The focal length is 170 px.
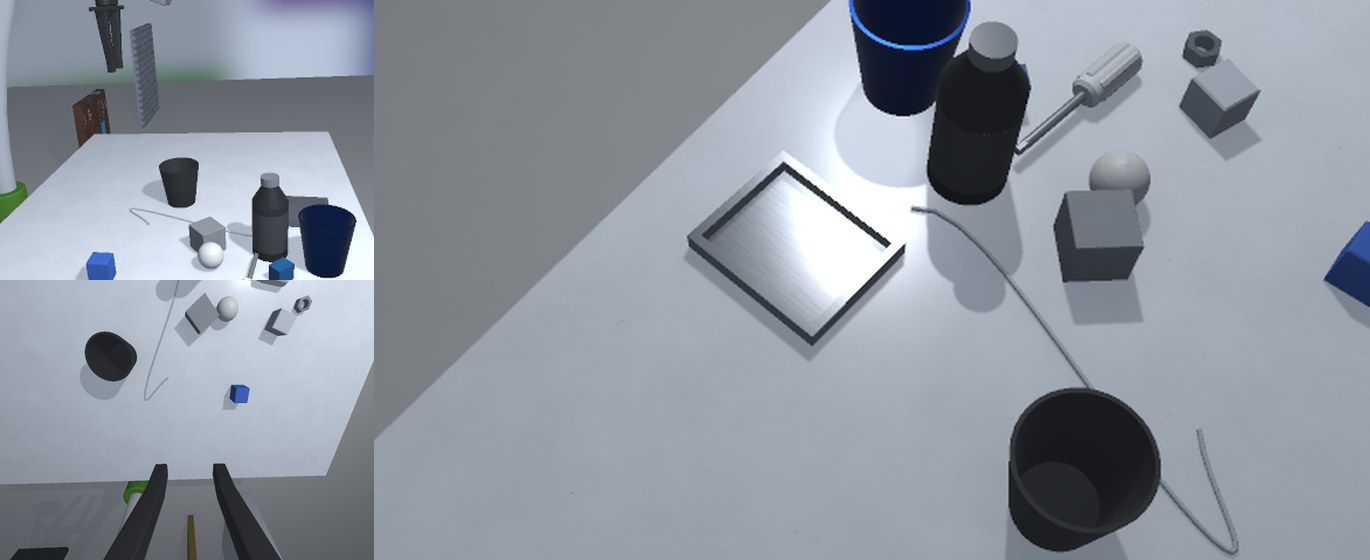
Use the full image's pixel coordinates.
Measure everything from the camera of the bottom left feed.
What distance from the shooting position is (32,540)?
5.404 feet

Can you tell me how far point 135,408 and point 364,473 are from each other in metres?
2.05

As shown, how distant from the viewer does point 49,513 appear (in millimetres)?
1511

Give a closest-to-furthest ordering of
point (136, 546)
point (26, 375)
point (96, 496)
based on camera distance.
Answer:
1. point (136, 546)
2. point (26, 375)
3. point (96, 496)

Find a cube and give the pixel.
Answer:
[280,322]

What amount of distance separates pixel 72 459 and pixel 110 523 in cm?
145.9

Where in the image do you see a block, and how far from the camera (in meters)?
(201,314), 0.316 meters

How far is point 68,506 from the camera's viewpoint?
4.870ft

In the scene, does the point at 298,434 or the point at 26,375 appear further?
the point at 298,434

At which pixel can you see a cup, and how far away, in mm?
(110, 356), 372 mm

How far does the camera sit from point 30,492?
140.8 cm

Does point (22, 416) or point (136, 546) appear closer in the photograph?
point (136, 546)

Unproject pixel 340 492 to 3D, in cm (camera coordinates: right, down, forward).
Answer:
(142.3, 66.7, 155.3)

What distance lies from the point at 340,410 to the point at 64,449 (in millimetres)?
767

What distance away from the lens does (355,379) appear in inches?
16.70

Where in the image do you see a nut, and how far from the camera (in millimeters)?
(306, 306), 349 millimeters

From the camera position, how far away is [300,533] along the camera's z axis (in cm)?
177.0

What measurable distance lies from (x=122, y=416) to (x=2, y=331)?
0.29 m

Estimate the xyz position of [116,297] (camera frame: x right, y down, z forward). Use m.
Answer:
(-0.142, -0.246, 0.338)

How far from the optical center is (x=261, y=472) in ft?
1.74

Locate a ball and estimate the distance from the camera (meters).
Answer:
[227,309], 0.317 meters

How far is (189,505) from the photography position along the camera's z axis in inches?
60.72
